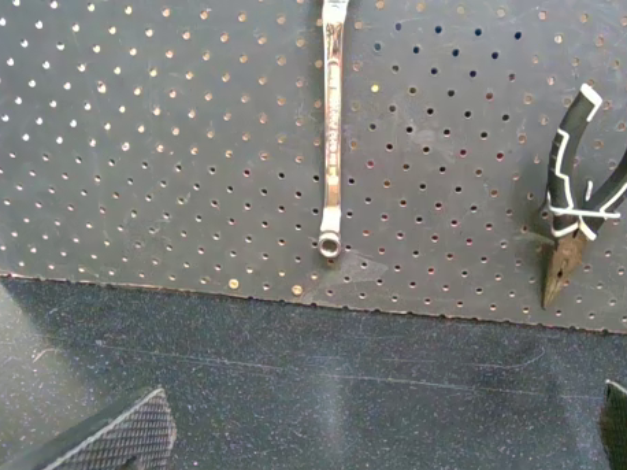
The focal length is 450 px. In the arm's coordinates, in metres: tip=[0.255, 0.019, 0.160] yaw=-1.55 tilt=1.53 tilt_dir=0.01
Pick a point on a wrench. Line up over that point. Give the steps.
Wrench: pixel (331, 130)
Where the gripper would land: below the image
Offset right in the image ~ -0.044 m
Offset up in the image ~ 0.237 m
Image right, in the arm's axes = (cos(yaw), sin(yaw)) = (cos(-1.55), sin(-1.55)) = (0.021, -1.000)
Image up, in the arm's axes = (-sin(yaw), cos(yaw)) = (1.000, 0.021)
Move = offset right * image right + offset up * image up = -0.044 * (0.021, -1.000) + 0.237 * (1.000, 0.021) = (0.236, 0.049) m
New position = tip + move = (0.255, 0.019) + (0.236, 0.049) = (0.491, 0.068) m
Length of the move = sqrt(0.236**2 + 0.049**2) = 0.241 m
Lined up before the move (within 0.02 m)? 0.241 >= 0.02, so no
